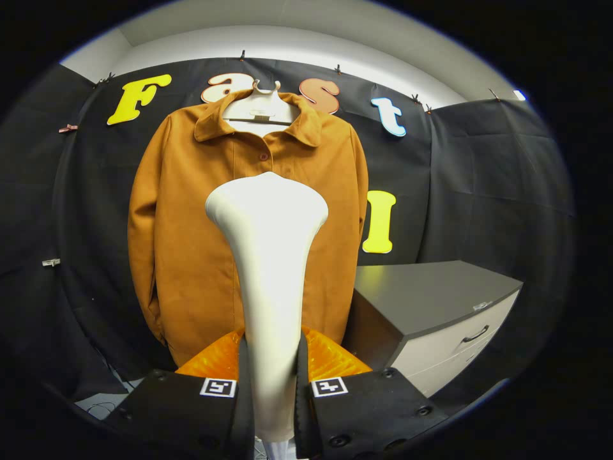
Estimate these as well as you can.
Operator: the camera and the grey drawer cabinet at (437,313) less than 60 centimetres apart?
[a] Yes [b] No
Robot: [a] Yes
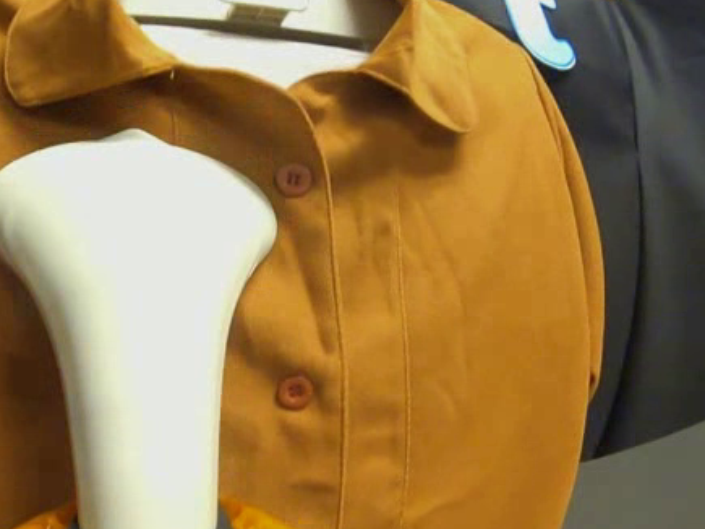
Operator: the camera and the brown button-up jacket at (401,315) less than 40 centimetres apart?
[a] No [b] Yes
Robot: [b] Yes
